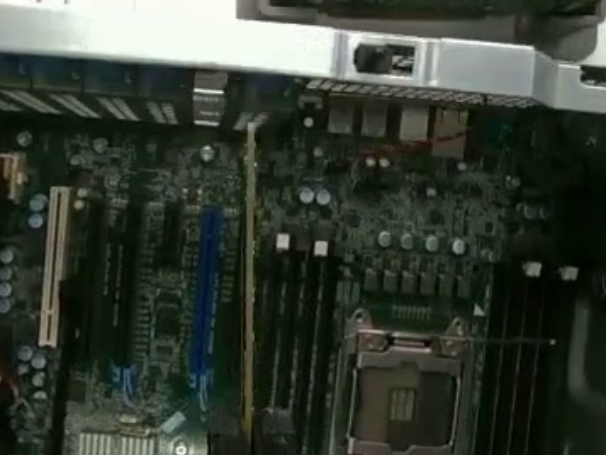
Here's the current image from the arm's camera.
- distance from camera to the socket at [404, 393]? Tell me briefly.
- Estimated at 38.6 cm.
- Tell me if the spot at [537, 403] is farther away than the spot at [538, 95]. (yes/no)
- yes
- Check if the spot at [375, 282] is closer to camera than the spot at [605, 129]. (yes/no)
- no
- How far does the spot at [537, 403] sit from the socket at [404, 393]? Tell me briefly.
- Best guess: 7.7 cm.
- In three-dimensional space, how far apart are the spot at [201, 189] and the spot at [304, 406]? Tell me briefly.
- Best guess: 13.5 cm.
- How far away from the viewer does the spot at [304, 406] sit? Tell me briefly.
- Its depth is about 37.8 cm.
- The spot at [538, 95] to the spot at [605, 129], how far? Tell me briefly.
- That's roughly 7.4 cm.
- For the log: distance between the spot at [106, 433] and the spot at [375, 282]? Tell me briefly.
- ~17.2 cm
